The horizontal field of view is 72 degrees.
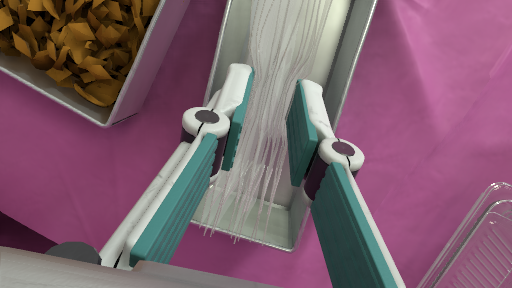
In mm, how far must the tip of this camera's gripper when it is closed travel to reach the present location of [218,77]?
63

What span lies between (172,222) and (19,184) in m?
0.283

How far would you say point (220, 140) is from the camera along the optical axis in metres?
0.125

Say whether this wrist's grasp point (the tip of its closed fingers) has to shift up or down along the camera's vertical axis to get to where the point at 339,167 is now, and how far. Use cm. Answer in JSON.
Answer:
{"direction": "down", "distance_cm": 2.5}

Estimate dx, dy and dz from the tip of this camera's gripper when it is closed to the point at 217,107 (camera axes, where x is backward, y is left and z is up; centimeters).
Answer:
(3.5, 2.2, -0.3)

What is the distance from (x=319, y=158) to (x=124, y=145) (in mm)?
203

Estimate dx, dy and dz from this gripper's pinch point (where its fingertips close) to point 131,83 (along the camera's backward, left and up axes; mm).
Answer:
(-58, 87, 22)

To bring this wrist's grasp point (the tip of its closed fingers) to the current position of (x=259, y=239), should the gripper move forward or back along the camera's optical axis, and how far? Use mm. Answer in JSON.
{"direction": "forward", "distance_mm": 59}

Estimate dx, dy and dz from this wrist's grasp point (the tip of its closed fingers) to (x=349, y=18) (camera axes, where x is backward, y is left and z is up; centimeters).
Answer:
(-7.2, -5.7, 6.9)

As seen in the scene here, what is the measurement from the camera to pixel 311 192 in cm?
13.5

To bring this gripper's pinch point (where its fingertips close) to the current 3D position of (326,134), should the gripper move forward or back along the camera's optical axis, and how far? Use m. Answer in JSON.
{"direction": "back", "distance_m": 0.034}

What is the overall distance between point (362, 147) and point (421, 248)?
93 mm

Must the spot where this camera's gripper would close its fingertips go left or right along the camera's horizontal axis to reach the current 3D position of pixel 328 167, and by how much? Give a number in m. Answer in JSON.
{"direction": "right", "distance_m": 0.018}

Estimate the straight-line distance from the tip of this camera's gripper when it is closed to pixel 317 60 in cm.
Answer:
9.9

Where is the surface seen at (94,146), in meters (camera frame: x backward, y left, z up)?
(-0.289, 0.131, -0.002)

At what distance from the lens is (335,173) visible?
11.8cm

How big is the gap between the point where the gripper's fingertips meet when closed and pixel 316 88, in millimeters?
25

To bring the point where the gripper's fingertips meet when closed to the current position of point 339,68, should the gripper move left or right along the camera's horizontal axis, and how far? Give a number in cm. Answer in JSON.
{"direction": "right", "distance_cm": 4.8}

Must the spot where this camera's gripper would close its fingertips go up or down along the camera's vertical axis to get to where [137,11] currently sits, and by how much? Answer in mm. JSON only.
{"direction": "up", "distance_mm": 66}

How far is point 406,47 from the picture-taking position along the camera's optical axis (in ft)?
0.790
